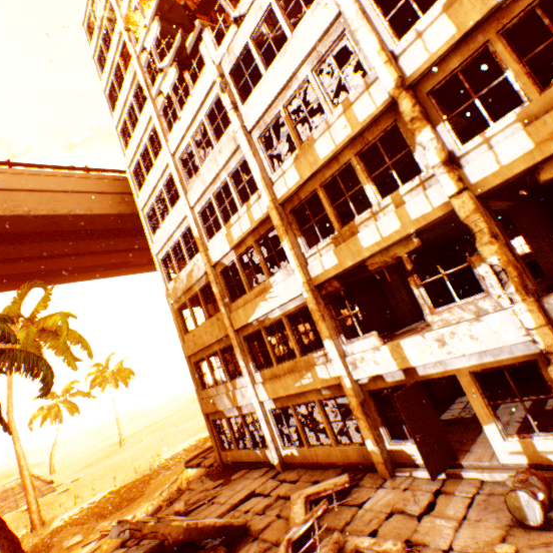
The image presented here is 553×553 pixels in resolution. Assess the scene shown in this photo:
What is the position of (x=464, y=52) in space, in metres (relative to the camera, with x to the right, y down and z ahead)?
(3.88, -4.63, 6.43)

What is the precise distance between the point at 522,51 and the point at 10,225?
24.3m

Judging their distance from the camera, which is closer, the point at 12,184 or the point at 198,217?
the point at 198,217

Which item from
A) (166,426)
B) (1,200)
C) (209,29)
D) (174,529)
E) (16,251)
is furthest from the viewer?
(166,426)

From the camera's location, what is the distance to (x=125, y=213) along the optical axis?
21.8 m

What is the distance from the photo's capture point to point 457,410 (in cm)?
1078

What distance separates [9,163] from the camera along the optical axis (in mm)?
18329

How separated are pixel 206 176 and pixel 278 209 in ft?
15.3

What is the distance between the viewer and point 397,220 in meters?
7.87

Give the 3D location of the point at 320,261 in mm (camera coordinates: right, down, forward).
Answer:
(1340, -465, 9813)

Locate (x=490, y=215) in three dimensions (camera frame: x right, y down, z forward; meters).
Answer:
(4.60, -1.31, 6.82)

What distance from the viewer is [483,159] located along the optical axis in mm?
6391

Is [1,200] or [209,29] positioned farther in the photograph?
[1,200]

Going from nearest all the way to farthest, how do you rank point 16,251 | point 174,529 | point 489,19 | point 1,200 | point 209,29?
point 489,19, point 174,529, point 209,29, point 1,200, point 16,251

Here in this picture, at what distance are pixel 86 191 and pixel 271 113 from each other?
15.6m

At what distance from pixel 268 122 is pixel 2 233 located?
64.0 ft

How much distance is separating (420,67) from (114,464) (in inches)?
1440

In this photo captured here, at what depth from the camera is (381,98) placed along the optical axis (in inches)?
303

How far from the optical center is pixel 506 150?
610 centimetres

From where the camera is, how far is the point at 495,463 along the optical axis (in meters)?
7.26

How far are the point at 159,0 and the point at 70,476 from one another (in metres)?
40.1

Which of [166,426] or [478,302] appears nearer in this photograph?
[478,302]

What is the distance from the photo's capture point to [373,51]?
747cm
